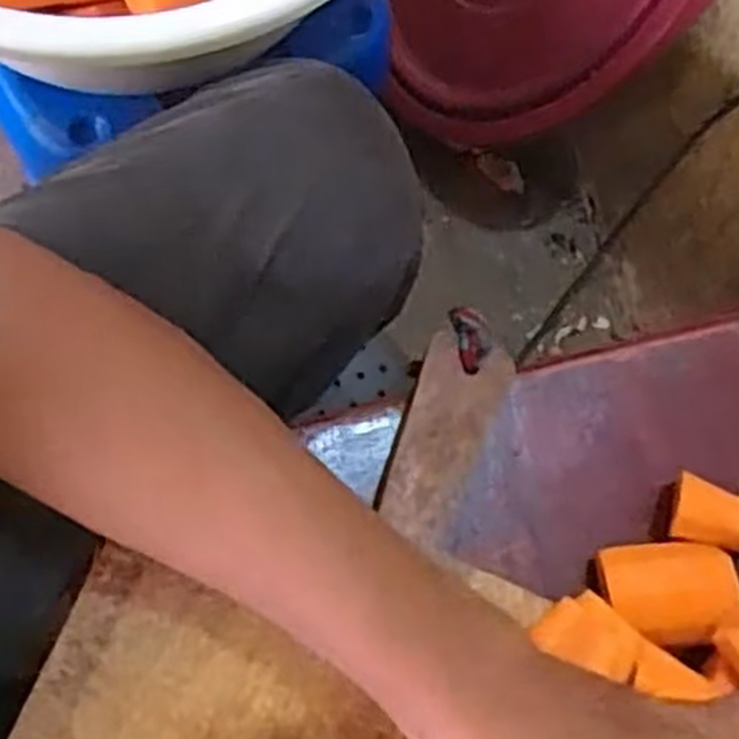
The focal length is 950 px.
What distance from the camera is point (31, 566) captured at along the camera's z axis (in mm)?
401

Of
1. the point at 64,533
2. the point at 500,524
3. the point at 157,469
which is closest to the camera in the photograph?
the point at 157,469

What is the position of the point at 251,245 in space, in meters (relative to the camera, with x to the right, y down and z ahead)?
(-0.050, -0.052, 0.392)

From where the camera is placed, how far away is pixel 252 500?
350mm

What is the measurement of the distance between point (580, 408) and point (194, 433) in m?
0.218

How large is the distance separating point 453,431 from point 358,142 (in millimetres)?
139

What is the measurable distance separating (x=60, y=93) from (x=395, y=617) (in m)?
0.376

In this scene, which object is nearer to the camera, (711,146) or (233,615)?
(233,615)

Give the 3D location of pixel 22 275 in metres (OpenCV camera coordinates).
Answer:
(-0.128, -0.035, 0.338)

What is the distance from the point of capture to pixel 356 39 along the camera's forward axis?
0.598 meters

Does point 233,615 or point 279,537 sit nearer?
point 279,537

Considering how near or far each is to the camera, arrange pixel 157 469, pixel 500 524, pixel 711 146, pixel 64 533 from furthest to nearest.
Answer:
pixel 711 146 > pixel 500 524 > pixel 64 533 > pixel 157 469

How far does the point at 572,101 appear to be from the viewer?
0.802 m

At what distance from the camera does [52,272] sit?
1.122ft

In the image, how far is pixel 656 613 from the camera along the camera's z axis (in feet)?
1.449

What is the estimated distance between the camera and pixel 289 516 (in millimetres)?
354

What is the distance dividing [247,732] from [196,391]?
147 millimetres

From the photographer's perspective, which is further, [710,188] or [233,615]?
[710,188]

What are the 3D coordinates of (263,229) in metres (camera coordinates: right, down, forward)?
(-0.045, -0.059, 0.394)

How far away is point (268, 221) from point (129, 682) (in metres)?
0.198

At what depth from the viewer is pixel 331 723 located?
0.410 metres

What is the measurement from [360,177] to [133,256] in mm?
102

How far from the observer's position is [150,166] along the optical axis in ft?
1.335
